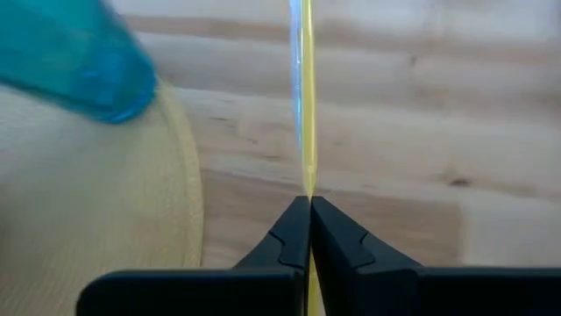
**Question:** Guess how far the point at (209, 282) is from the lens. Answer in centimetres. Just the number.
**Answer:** 3.5

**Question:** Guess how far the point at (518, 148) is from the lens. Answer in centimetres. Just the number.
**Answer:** 19.3

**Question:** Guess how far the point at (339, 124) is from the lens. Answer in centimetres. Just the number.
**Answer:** 20.3

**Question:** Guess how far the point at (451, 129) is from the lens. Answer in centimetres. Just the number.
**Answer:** 19.9

